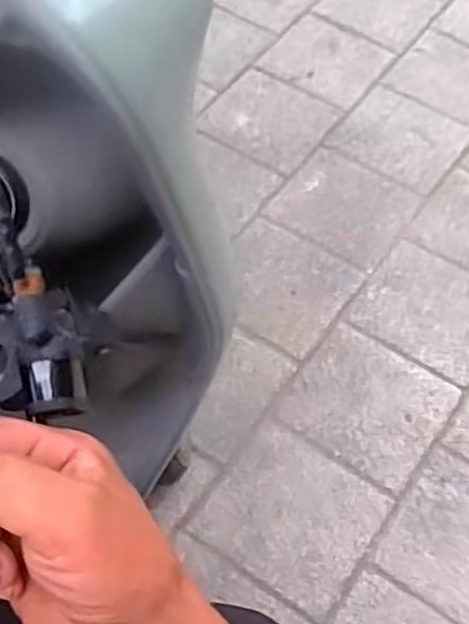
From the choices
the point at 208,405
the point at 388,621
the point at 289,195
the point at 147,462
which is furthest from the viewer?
the point at 289,195

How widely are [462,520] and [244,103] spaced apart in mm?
969

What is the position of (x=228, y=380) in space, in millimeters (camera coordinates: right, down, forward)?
(-12, 121, 1255)

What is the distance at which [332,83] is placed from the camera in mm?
1737

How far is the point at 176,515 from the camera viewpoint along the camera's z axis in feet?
3.614

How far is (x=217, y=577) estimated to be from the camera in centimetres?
104.8

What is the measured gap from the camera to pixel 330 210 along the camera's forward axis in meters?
1.510

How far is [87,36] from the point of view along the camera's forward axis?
13.53 inches

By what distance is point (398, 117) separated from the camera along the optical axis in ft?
5.585

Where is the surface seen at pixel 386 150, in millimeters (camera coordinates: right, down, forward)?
(302, -320, 1631)

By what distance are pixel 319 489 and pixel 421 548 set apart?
174 mm

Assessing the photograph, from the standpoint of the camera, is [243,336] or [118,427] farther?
[243,336]

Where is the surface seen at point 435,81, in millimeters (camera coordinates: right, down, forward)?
(425, -489, 1778)

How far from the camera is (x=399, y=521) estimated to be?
114.4cm

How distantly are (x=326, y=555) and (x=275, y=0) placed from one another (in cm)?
134.3

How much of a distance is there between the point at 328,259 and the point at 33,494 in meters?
1.213

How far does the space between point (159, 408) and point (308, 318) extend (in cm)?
72.0

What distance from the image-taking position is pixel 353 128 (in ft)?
5.462

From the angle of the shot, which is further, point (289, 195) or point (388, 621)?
point (289, 195)

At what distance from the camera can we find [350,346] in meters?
1.315

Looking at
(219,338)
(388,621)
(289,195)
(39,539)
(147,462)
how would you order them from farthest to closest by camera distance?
(289,195)
(388,621)
(147,462)
(219,338)
(39,539)

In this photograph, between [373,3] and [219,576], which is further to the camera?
[373,3]

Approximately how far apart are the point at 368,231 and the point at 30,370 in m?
1.167
